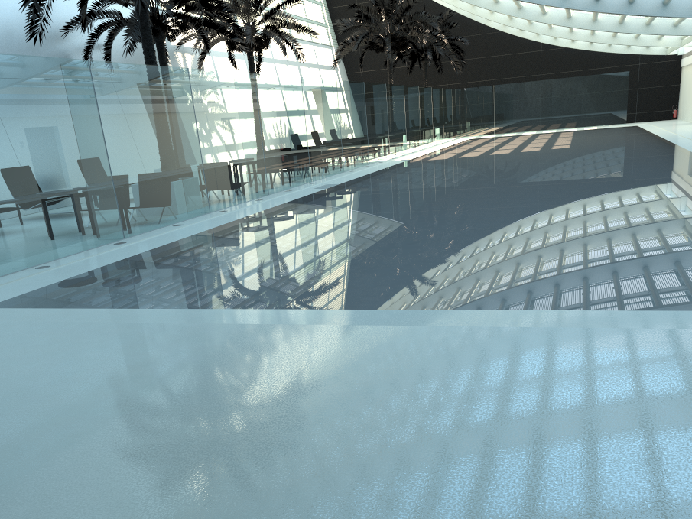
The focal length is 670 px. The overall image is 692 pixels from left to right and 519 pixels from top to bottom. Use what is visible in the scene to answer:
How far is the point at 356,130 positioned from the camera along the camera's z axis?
75.0 feet

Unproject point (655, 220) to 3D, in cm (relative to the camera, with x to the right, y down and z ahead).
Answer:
(393, -47, 870)

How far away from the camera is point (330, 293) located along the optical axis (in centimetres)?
637

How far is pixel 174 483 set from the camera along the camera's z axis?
290 cm

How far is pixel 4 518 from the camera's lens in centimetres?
272

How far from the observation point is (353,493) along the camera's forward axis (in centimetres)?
269

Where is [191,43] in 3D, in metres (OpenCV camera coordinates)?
(-5.80, -7.93, 26.77)

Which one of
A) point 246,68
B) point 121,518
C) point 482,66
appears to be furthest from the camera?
point 482,66

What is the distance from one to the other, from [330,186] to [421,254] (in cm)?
1002

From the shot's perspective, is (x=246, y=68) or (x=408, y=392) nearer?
(x=408, y=392)

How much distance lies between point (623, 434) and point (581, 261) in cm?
400

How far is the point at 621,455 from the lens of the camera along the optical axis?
283 cm

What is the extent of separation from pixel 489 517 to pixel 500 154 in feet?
73.1

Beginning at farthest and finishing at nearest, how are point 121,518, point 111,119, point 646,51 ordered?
point 646,51, point 111,119, point 121,518

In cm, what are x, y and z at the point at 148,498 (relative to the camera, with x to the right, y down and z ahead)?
(-87, 104, 278)

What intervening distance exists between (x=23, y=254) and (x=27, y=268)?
190mm

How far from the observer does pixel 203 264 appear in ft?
27.7

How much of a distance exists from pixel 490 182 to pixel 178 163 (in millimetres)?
6691

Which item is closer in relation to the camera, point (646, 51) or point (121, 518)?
point (121, 518)

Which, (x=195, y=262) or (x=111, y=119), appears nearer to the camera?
(x=195, y=262)

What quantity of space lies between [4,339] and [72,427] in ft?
7.85

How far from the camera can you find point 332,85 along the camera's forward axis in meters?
20.7

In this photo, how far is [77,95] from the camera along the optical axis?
1024 centimetres
